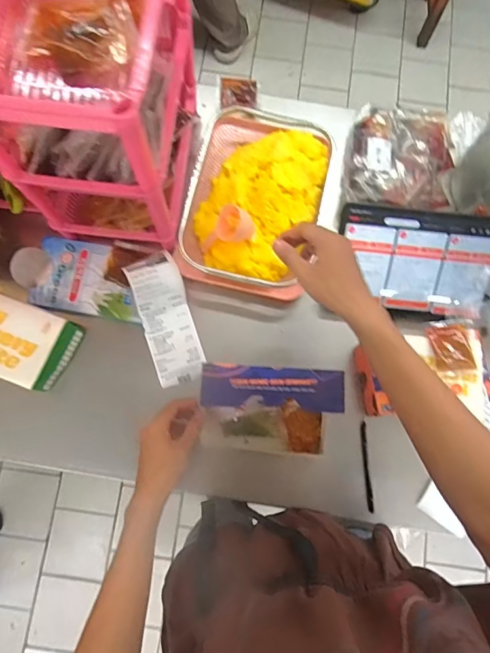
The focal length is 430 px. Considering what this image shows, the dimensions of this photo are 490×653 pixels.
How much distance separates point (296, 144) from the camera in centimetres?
70.0

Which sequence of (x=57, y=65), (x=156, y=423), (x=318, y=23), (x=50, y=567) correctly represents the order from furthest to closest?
(x=318, y=23)
(x=50, y=567)
(x=156, y=423)
(x=57, y=65)

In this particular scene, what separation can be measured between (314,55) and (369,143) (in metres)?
1.26

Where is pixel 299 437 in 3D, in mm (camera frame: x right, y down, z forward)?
(79, 162, 634)

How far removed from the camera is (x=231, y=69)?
167.7cm

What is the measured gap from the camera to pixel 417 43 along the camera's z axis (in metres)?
1.72

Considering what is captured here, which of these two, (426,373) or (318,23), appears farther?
(318,23)

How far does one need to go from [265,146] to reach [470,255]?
359mm

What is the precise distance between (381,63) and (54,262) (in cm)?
164.1

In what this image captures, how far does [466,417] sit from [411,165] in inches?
18.11

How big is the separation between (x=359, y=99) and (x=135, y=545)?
5.759 feet

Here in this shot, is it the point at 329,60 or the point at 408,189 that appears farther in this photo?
the point at 329,60

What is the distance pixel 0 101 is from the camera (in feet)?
1.27

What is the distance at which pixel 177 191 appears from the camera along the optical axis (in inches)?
26.92

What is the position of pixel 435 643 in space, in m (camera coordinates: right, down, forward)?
(0.128, 0.213, 0.290)

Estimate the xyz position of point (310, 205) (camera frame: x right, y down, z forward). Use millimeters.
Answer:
(103, -188, 674)

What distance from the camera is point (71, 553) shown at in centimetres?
139.6

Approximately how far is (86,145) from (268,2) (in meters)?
1.59

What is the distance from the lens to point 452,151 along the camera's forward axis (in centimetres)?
76.5

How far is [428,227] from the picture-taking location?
63.0cm

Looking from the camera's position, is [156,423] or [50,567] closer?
[156,423]

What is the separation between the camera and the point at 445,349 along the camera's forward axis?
581 mm

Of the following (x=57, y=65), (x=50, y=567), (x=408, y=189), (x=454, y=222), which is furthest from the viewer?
(x=50, y=567)
